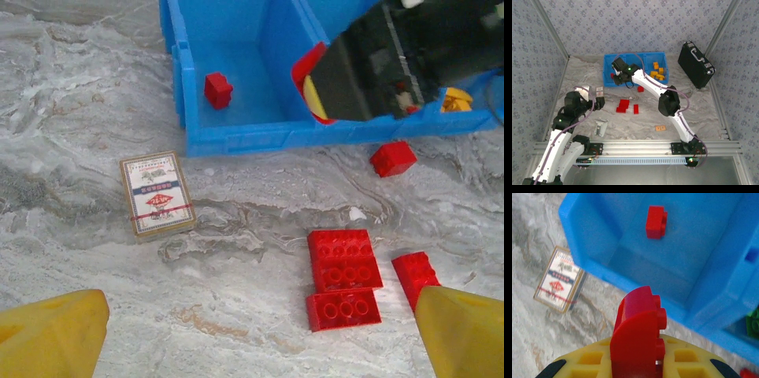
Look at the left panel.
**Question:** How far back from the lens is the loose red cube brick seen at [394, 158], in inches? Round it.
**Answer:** 15 in from the camera.

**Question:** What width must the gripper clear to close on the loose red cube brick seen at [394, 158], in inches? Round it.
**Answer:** The loose red cube brick seen at [394, 158]: about 2 in.

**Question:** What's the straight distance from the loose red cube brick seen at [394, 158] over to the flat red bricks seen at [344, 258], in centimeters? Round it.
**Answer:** I get 15 cm.

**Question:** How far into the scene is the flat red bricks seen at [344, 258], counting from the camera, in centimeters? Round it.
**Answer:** Depth: 31 cm.

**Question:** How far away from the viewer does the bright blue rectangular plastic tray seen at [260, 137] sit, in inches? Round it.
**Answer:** Somewhere near 13 in.

